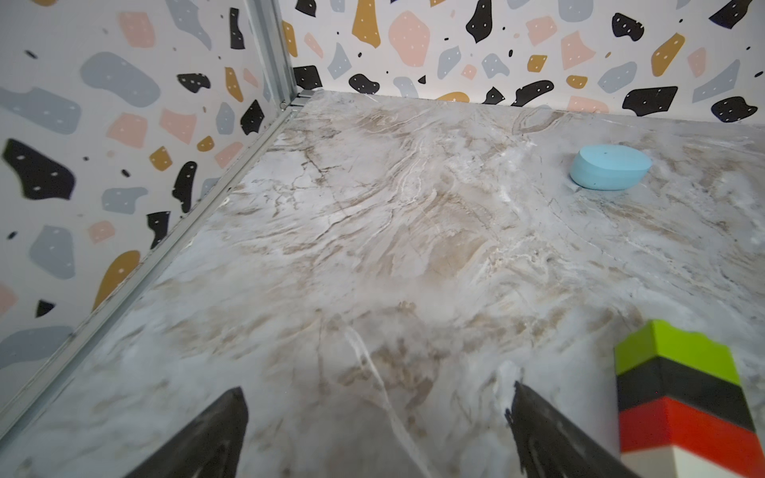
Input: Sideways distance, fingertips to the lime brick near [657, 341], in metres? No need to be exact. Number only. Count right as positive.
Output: 0.15
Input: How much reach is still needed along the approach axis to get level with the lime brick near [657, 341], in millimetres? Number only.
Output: 42
